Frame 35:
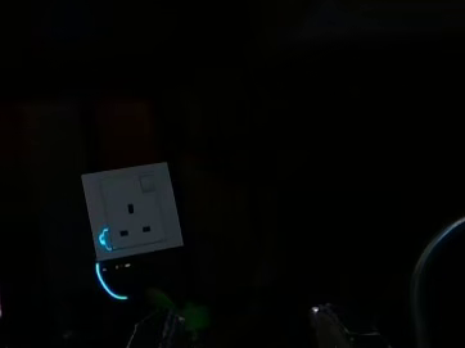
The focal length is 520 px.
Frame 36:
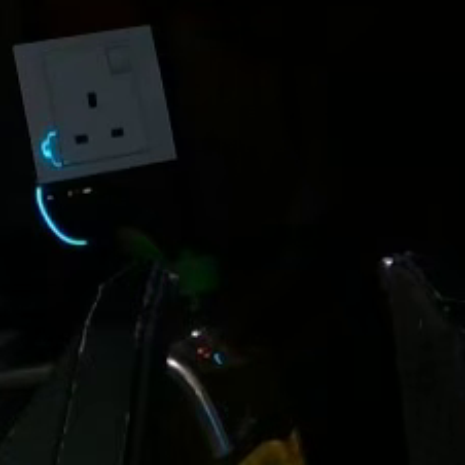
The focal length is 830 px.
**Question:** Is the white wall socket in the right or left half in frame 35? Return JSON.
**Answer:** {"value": "left"}

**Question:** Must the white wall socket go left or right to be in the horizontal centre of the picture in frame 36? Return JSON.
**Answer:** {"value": "right"}

